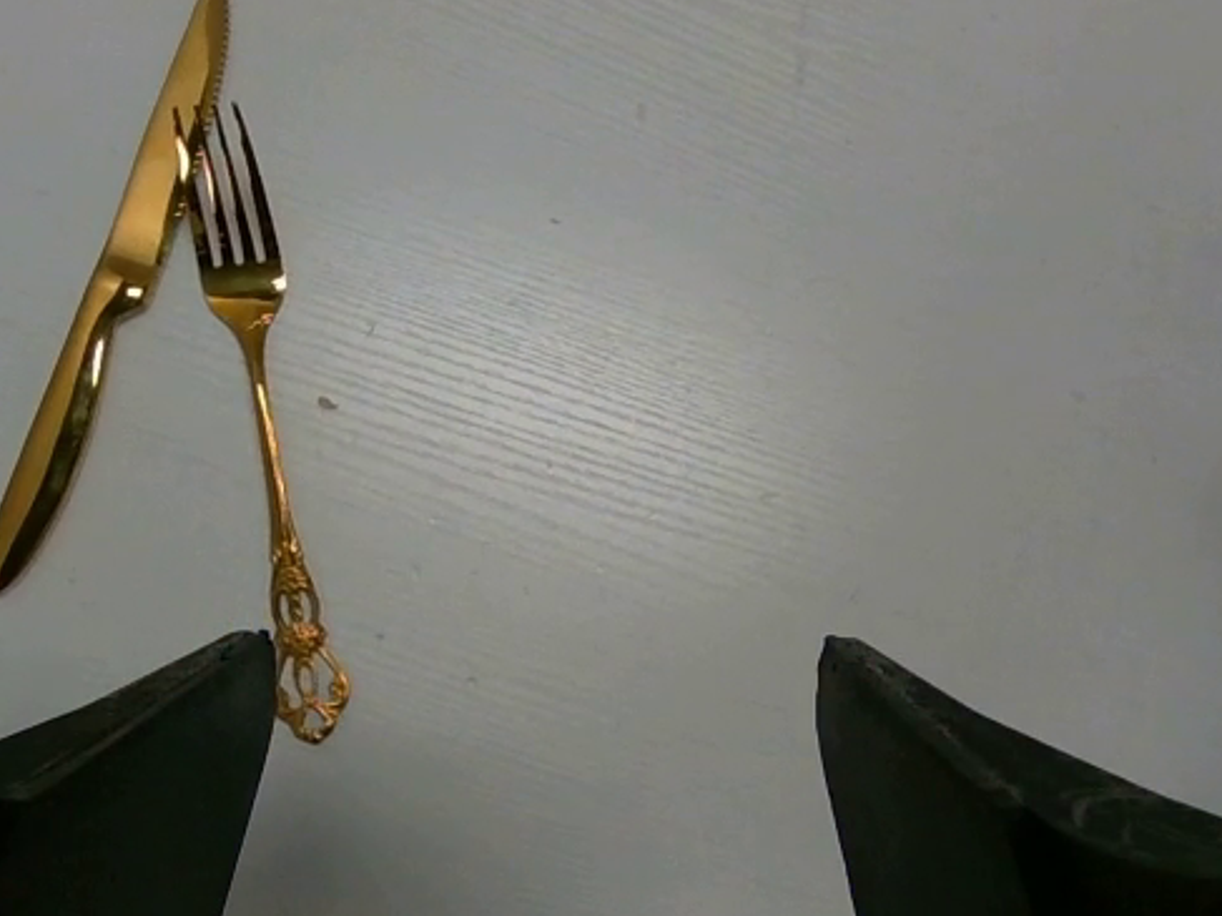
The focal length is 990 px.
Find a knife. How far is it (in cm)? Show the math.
Location: (124, 284)
Opposite edges: (1, 591), (227, 8)
Size in the image = sqrt((227 - 1)^2 + (591 - 8)^2) = 625 px
Actual size ≈ 20.4 cm
Depth = focal length * actual size / size in the image = 990 * 20.4 / 625 = 32.3 cm
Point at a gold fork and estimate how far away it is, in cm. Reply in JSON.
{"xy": [247, 284], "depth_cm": 32.3}
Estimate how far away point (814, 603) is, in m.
0.36
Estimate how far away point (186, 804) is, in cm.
11.8
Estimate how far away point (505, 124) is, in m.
0.34
